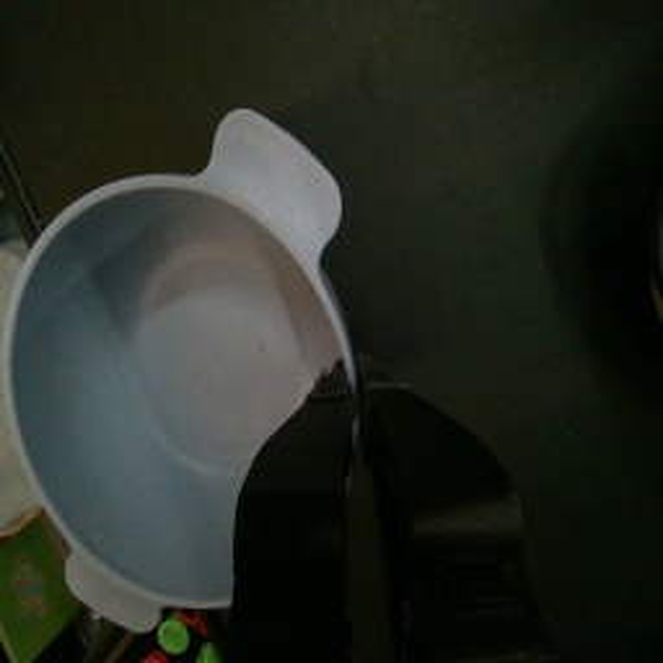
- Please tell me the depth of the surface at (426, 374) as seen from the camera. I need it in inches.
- Around 7.6 inches
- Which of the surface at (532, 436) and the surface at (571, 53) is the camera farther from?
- The surface at (532, 436)
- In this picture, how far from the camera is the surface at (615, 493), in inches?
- Around 7.5 inches
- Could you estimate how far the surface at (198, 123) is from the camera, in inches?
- Around 7.3 inches
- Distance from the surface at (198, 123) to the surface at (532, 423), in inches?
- Around 7.4 inches
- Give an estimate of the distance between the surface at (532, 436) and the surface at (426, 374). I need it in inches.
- Around 2.2 inches
